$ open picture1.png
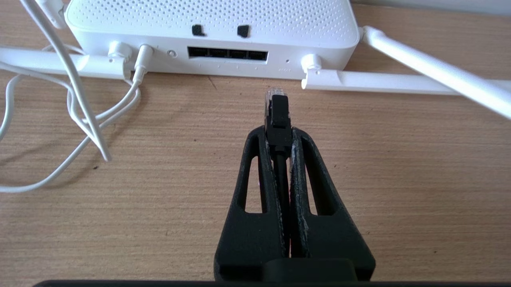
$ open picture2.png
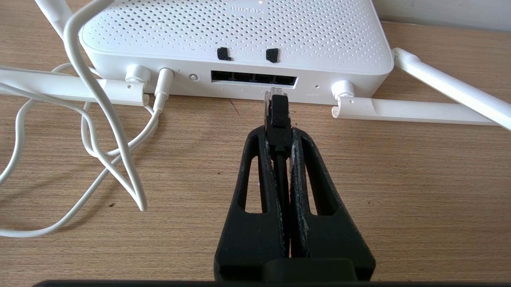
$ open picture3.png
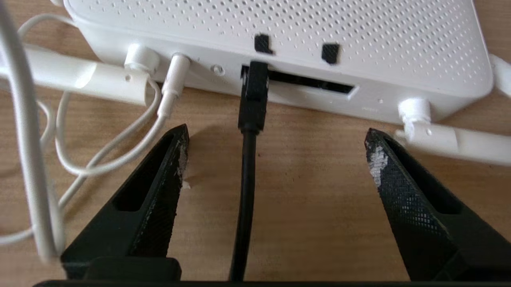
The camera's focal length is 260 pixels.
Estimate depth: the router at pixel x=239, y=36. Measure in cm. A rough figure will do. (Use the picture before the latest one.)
Close to 16 cm.
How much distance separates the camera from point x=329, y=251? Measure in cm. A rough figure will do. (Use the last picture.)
About 12 cm from the camera.
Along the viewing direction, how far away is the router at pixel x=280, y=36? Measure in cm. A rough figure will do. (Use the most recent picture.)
It's about 11 cm away.
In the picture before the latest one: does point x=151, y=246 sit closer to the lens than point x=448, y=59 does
Yes.
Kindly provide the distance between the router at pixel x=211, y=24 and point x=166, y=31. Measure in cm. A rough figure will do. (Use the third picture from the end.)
That's roughly 3 cm.
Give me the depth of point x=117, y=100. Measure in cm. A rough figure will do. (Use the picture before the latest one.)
14 cm from the camera.
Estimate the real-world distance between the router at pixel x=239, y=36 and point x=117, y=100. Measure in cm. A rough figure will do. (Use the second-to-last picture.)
Around 8 cm.
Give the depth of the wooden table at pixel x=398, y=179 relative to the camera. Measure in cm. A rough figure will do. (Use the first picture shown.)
16 cm or so.
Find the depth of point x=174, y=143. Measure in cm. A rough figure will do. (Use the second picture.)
The depth is 16 cm.
